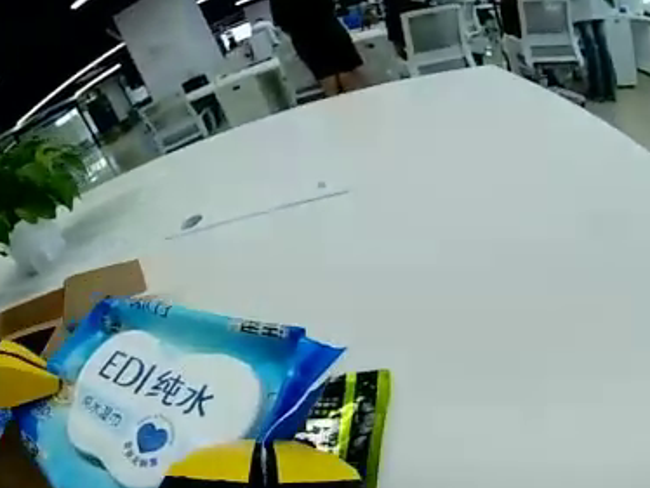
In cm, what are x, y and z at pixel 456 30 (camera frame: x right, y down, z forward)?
(90.6, -137.5, 199.6)

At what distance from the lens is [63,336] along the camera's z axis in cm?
24.0

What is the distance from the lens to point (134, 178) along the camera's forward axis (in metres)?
1.036

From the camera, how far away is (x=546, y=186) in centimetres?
35.6

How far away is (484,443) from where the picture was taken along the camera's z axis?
17.5 centimetres

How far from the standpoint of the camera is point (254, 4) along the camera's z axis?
5.366 metres

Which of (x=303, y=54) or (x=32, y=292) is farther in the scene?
(x=303, y=54)

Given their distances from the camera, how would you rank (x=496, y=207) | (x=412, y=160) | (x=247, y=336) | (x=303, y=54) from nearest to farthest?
(x=247, y=336), (x=496, y=207), (x=412, y=160), (x=303, y=54)

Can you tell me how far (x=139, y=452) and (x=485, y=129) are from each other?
0.586 m

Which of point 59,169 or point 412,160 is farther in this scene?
point 59,169

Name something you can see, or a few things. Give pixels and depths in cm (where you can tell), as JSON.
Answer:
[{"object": "box", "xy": [59, 304]}, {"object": "potted plant", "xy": [19, 184], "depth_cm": 56.2}, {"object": "pack", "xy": [157, 396], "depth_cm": 13.5}, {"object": "green-and-black pouch", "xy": [343, 412], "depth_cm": 22.1}]

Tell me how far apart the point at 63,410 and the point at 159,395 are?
0.210 feet

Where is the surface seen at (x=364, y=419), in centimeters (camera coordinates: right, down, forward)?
(2.8, 10.9, 21.2)

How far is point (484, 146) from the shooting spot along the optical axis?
47.4 centimetres

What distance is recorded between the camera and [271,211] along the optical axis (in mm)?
501

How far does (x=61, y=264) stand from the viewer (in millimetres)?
633

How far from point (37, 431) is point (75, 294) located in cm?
16.5

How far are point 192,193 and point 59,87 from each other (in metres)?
6.167
